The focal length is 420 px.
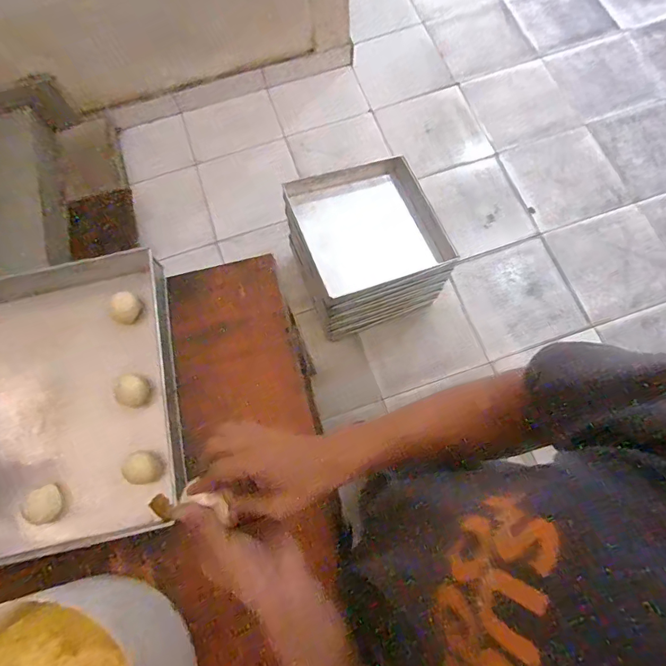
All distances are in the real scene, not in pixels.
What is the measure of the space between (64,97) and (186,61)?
50.9cm

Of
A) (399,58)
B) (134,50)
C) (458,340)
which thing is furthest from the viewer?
(399,58)

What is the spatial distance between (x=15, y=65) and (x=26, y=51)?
0.068m

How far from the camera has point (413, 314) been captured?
1.524 m

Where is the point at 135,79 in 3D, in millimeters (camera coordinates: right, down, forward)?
(-828, -1062, 1771)

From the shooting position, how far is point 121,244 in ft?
5.291

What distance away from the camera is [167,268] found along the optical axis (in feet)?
5.270

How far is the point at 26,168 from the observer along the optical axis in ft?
5.007

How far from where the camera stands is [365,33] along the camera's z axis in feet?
6.574

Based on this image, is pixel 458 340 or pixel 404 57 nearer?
pixel 458 340

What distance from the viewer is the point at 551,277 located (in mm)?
1617

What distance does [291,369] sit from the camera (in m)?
0.765

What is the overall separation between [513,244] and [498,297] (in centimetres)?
21.7

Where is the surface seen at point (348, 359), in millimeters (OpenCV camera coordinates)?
(55, 95, 1529)

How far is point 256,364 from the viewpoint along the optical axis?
29.49 inches

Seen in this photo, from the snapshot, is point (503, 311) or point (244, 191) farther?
point (244, 191)

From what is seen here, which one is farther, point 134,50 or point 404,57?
point 404,57

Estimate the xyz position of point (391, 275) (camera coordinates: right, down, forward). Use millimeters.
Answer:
(175, -172, 1276)

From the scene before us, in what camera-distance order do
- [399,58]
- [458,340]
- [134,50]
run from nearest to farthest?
[458,340] → [134,50] → [399,58]

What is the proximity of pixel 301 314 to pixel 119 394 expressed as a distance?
3.009ft

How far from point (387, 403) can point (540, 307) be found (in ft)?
2.234

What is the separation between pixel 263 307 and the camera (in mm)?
742

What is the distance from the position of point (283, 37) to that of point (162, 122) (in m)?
0.619
